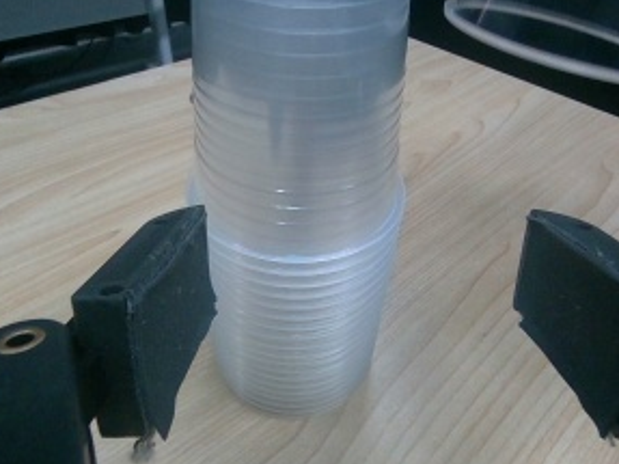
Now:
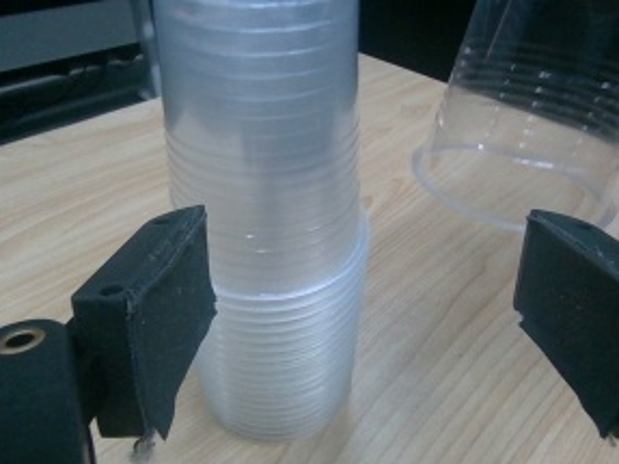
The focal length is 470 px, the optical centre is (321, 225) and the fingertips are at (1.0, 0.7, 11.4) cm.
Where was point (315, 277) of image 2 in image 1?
[348, 241]
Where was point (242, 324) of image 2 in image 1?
[265, 288]
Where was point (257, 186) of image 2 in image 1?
[290, 146]
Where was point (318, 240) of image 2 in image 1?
[352, 201]
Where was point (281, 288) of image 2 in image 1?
[310, 250]
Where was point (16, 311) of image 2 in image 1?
[25, 274]
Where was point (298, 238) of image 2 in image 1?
[332, 196]
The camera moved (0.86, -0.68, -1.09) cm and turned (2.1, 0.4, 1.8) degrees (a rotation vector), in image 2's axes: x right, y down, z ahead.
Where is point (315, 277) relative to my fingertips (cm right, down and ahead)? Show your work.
Match in image 1: (348, 241)
Lens distortion: small
With the camera's turn undone = (348, 241) rotated by (-2.1, -0.4, -1.8) degrees = (346, 257)
Disparity in x = 346 - 315 = 31 px
Pixels from centre = 346 - 321 = 25 px
Depth = (focal length * move right - pixels from centre * move ahead) / disparity = (470 * 0.86 - 25 * (-1.09)) / 31 = (404.2 - (-27.25)) / 31 = 431.45 / 31 = 13.9 cm
Right of the camera = (x - centre x) * depth / focal length = (315 - 321) * 13.9 / 470 = -0.2 cm
Down from the camera = (y - centre y) * depth / focal length = (277 - 225) * 13.9 / 470 = 1.5 cm
From the fingertips = (right, down, depth) - fingertips = (-0.2, 1.5, 13.9) - (1.0, 0.7, 11.4) = (-1.2, 0.8, 2.5) cm
Between the fingers? no
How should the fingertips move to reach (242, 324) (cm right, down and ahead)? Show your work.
Match in image 1: (265, 288)
Lens distortion: small
With the camera's turn undone = (265, 288) rotated by (-2.1, -0.4, -1.8) degrees = (264, 307)
Disparity in x = 264 - 242 = 22 px
Pixels from centre = 264 - 321 = -57 px
Depth = (focal length * move right - pixels from centre * move ahead) / disparity = (470 * 0.86 - (-57) * (-1.09)) / 22 = (404.2 - 62.13) / 22 = 342.07 / 22 = 15.5 cm
Right of the camera = (x - centre x) * depth / focal length = (242 - 321) * 15.5 / 470 = -2.6 cm
Down from the camera = (y - centre y) * depth / focal length = (324 - 225) * 15.5 / 470 = 3.3 cm
From the fingertips = (right, down, depth) - fingertips = (-2.6, 3.3, 15.5) - (1.0, 0.7, 11.4) = (-3.6, 2.6, 4.1) cm
Between the fingers? no
